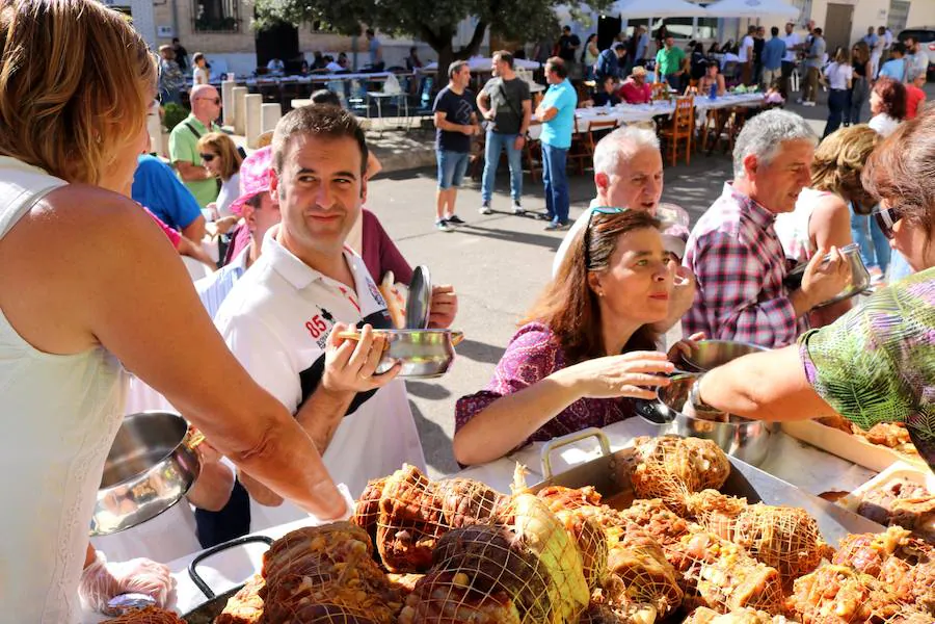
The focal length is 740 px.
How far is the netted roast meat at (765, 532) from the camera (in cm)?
163.2
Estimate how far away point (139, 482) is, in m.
1.69
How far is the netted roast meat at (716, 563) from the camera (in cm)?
147.9
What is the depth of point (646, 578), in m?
1.44
